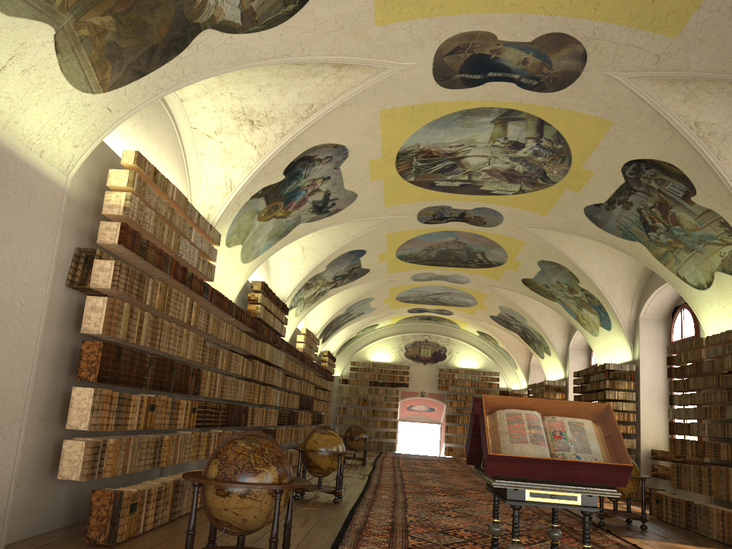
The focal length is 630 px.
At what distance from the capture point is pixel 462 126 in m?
12.6

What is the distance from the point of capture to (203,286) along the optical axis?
36.5 feet

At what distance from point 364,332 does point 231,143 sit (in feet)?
83.8

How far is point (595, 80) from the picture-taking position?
10.4m

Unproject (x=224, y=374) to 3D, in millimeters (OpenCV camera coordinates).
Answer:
(-3317, 2035, 14817)

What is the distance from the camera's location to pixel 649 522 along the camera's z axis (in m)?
13.1

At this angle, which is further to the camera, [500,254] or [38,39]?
[500,254]

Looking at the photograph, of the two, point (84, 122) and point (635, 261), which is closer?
point (84, 122)

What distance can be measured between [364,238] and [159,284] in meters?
10.5

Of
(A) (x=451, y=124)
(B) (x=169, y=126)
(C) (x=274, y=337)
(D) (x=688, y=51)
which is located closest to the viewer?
(D) (x=688, y=51)

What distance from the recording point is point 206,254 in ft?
36.8

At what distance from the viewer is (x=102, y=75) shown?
23.6ft

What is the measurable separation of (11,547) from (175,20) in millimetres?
6162

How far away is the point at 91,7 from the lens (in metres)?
6.44

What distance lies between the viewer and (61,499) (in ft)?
26.4

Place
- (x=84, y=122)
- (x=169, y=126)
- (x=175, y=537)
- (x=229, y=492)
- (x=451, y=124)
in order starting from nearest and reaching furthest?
(x=229, y=492) → (x=84, y=122) → (x=175, y=537) → (x=169, y=126) → (x=451, y=124)

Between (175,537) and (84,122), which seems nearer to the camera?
(84,122)

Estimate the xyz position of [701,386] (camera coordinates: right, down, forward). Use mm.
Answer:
(6794, 2008, 12830)

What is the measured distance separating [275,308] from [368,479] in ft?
17.8

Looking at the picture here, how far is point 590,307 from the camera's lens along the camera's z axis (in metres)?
20.5

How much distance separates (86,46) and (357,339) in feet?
102

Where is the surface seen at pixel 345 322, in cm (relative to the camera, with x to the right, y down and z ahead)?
(-98, 172, 3059)

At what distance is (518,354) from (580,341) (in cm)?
816
